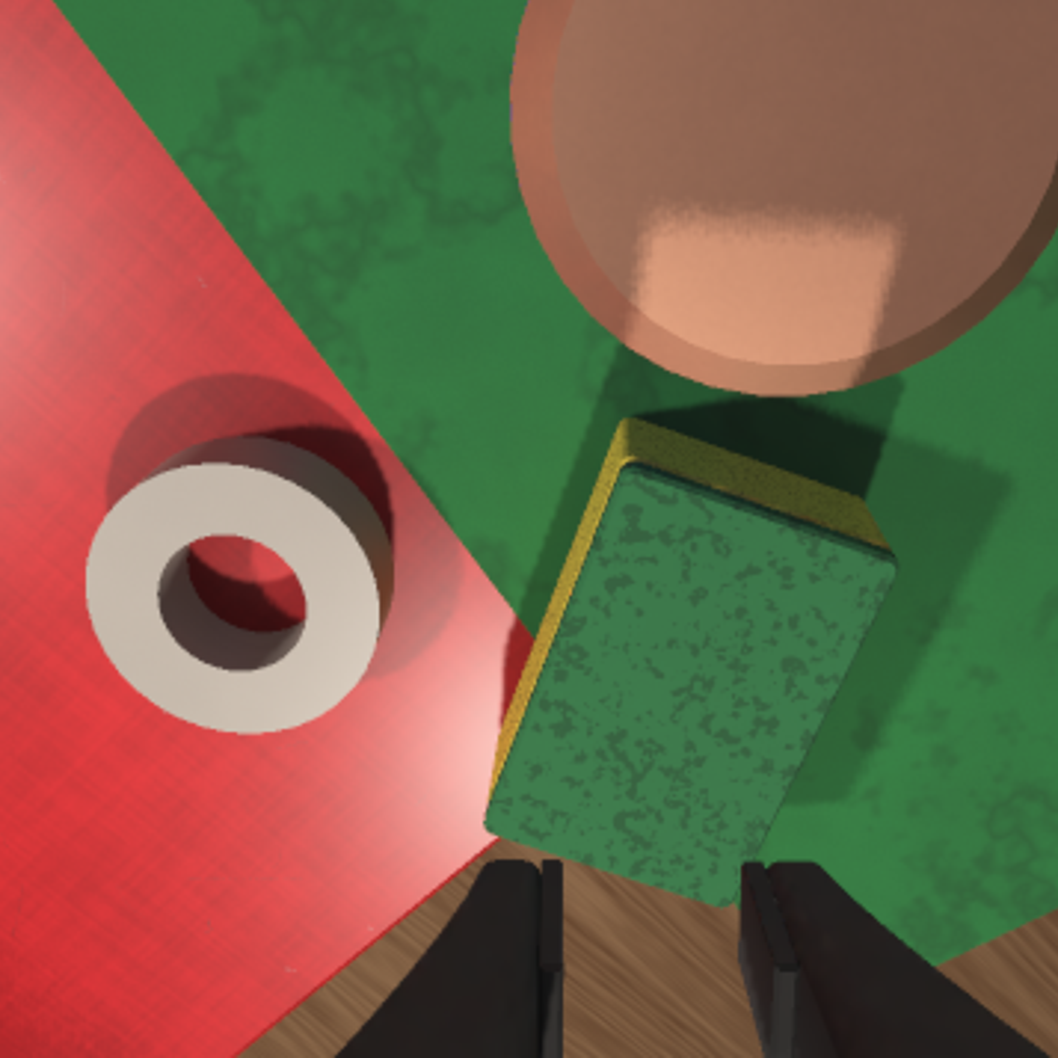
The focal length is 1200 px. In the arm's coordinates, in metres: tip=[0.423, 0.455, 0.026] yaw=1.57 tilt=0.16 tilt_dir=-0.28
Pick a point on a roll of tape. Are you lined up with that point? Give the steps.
Roll of tape: at (194, 638)
Spot straight below the gripper: (632, 522)
Offset right in the picture: about -0.096 m
Offset up in the picture: about -0.038 m
Picture right, in the arm's axes = (cos(yaw), sin(yaw)) = (cos(1.57), sin(1.57)) = (0.001, 1.000)
Picture up, in the arm's axes = (-sin(yaw), cos(yaw)) = (-1.000, 0.001)
Move = offset right * picture right + offset up * picture up = -0.096 * (0.001, 1.000) + (-0.038) * (-1.000, 0.001) = (0.038, -0.096) m
Goal = tip + move = (0.423, 0.455) + (0.038, -0.096) = (0.461, 0.359) m
Distance to move = sqrt(0.038^2 + (-0.096)^2) = 0.103 m
Lined up (within 0.02 m)? 0.103 >= 0.02, so no
